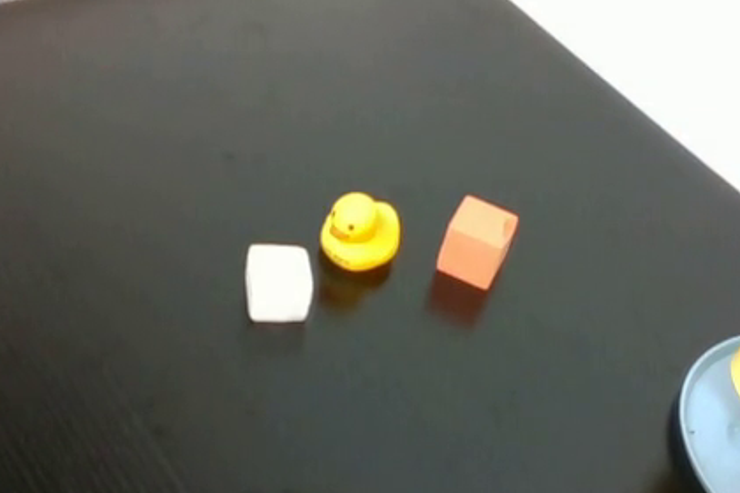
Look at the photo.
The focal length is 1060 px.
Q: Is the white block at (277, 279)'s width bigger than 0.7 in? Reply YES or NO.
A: YES
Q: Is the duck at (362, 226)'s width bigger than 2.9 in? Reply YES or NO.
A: NO
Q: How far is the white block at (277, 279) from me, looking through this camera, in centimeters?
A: 58.9 cm
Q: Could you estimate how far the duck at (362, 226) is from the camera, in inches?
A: 24.1 in
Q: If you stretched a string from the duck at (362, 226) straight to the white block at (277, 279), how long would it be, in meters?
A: 0.060 m
